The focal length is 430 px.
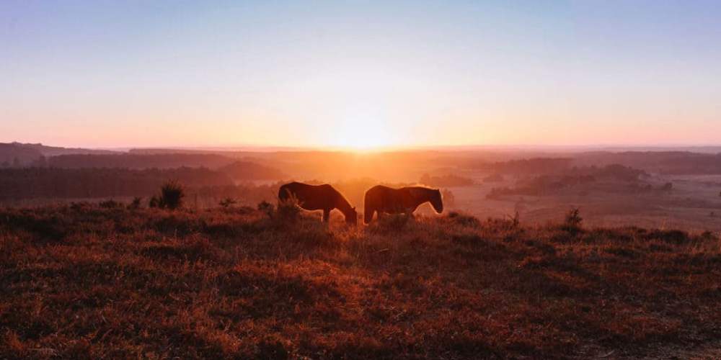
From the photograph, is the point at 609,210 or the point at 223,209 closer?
the point at 223,209

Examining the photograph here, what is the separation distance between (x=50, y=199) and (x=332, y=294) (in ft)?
165

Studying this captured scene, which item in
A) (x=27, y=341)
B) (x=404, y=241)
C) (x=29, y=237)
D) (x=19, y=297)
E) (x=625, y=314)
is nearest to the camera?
(x=27, y=341)

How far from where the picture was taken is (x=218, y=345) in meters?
5.20

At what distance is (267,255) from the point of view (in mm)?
10180

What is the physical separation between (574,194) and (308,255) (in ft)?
228

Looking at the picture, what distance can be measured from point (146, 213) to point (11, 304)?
28.0 ft

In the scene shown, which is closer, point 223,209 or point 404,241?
point 404,241

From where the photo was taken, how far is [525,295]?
27.8 feet

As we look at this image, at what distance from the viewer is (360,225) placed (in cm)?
1627

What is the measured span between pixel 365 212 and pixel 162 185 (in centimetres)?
929

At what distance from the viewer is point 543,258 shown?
11.0 meters

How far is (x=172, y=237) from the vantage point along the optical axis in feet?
37.2

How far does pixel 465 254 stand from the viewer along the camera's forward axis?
11.6 metres

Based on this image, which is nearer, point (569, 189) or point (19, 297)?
point (19, 297)

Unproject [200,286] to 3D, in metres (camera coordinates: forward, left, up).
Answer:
(7.46, 2.80, -1.87)

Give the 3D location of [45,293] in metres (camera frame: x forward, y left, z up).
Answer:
(6.41, 4.72, -1.70)

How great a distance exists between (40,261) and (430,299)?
729 cm

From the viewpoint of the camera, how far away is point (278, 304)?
704 centimetres

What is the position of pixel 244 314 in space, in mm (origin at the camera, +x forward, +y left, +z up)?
(6551, 1784, -2060)

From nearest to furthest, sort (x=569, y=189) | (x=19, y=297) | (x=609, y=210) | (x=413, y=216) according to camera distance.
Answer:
(x=19, y=297)
(x=413, y=216)
(x=609, y=210)
(x=569, y=189)

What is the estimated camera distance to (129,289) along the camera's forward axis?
22.9 ft

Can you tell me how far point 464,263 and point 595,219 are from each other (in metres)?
37.8
